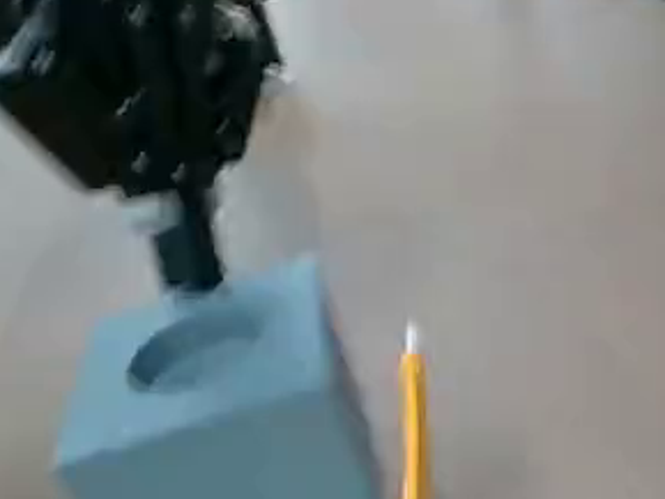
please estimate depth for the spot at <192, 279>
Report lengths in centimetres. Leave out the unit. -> 34.9
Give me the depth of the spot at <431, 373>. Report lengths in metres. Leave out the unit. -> 0.403
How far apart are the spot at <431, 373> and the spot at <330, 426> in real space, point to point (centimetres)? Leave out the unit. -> 13.0
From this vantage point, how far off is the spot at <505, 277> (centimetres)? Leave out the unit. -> 45.9
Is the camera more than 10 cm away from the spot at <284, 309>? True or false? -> True.
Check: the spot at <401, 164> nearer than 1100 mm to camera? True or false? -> True.
